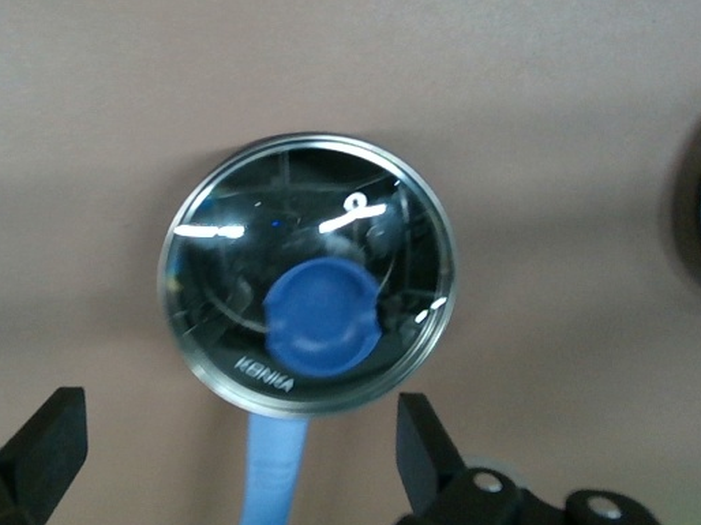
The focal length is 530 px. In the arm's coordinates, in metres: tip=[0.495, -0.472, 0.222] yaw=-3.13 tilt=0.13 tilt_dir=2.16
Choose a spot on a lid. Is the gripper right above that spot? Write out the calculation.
Lid: pixel (244, 285)
Going straight down, the gripper lands at: (239, 279)
Offset right in the picture ≈ 0.003 m
Offset up in the picture ≈ -0.003 m
Picture right, in the arm's axes = (cos(yaw), sin(yaw)) = (cos(-3.13), sin(-3.13)) = (-1.000, -0.012)
Picture up, in the arm's axes = (-sin(yaw), cos(yaw)) = (0.012, -1.000)
Move = offset right × picture right + offset up × picture up = 0.003 × (-1.000, -0.012) + (-0.003) × (0.012, -1.000) = (-0.003, 0.003) m
Target = tip + move = (0.495, -0.472) + (-0.003, 0.003) = (0.492, -0.469) m
Length of the move = √((-0.003)² + 0.003²) = 0.004 m
Lined up (within 0.02 m)? 0.004 < 0.02, so yes
